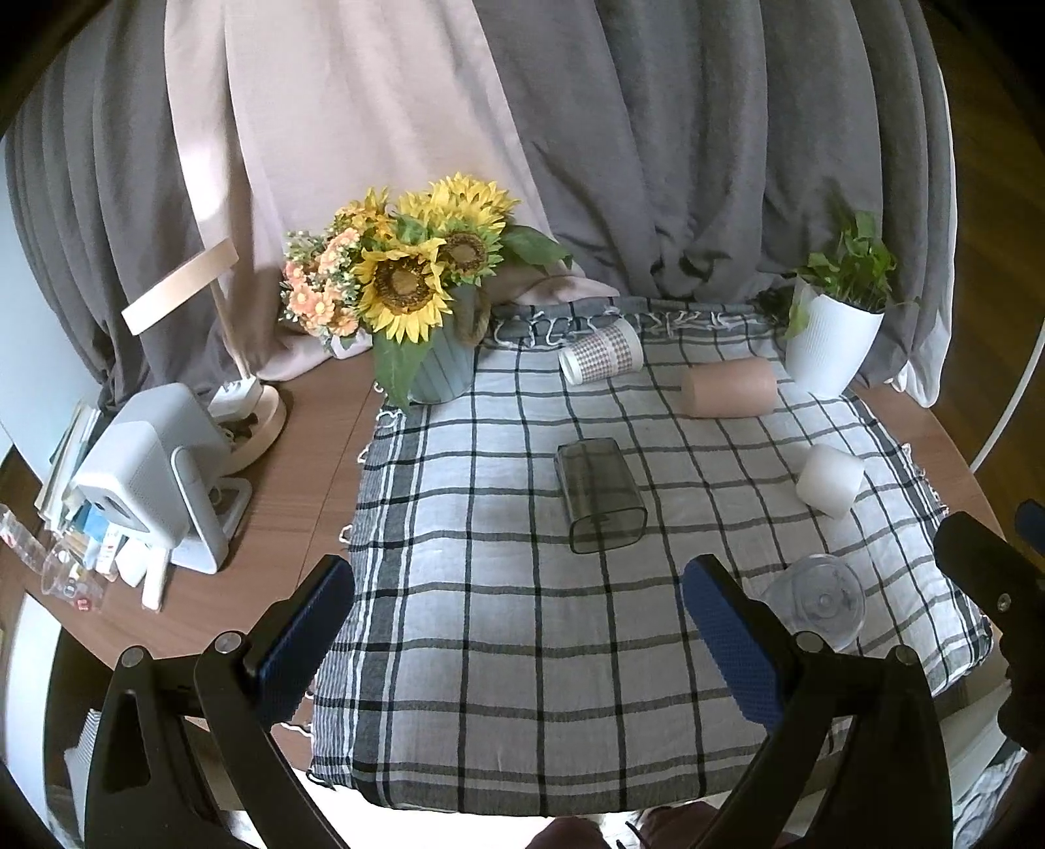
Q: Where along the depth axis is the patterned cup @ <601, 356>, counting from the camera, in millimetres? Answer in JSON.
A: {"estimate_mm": 478}
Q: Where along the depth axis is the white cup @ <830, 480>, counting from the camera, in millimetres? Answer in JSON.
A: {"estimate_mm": 304}
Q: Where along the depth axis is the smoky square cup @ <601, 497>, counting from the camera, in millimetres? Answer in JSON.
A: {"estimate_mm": 321}
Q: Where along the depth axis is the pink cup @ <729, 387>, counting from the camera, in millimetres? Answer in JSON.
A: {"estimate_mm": 411}
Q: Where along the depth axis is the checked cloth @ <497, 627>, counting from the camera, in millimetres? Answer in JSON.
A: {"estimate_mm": 306}
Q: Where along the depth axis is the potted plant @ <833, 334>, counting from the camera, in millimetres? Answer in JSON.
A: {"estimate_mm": 382}
